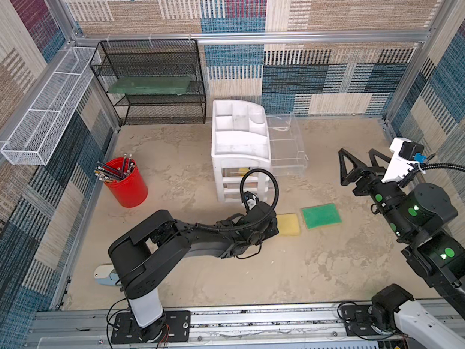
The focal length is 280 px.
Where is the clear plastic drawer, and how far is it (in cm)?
(288, 157), 93.4 cm
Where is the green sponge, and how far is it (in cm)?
(318, 216), 93.0 cm
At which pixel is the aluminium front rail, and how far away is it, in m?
(317, 331), 0.746 m
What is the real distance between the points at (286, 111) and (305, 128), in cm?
12.0
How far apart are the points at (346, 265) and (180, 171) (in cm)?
64.7
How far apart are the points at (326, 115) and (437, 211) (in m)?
0.866
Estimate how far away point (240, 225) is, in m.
0.723
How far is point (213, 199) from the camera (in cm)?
97.6
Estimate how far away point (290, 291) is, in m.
0.805
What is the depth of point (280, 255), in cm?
86.9
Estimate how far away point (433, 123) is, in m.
0.991
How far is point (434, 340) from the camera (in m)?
0.559
